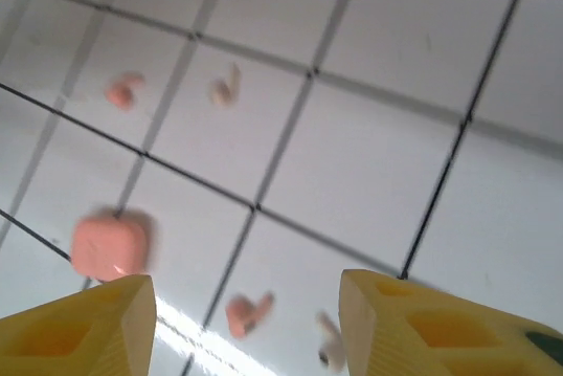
Should someone who says the pale earbud at pixel 329,345 appears left of the gripper in the wrist camera view be corrected?
Yes
Without any mirroring error, which side of the gripper does the pale earbud at pixel 329,345 show up on in the camera image, left or right?
Right
